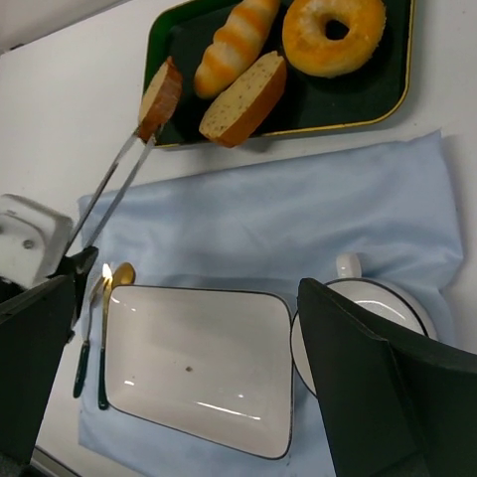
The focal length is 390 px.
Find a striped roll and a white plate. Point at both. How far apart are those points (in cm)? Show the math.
Striped roll: pixel (236, 41), depth ≈ 40.5 cm
White plate: pixel (202, 368), depth ≈ 42.8 cm
Gap across the image ≈ 35.0 cm
Depth gap = 42.8 − 40.5 = 2.3 cm
Distance = √(gap across the image² + depth gap²) = √(35.0² + 2.3²) = 35.1 cm
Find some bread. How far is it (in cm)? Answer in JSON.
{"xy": [158, 96], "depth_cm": 39.2}
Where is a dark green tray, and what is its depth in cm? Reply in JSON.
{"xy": [370, 99], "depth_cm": 35.3}
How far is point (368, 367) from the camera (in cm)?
8.5
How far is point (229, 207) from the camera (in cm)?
43.4
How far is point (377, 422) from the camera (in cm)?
8.0
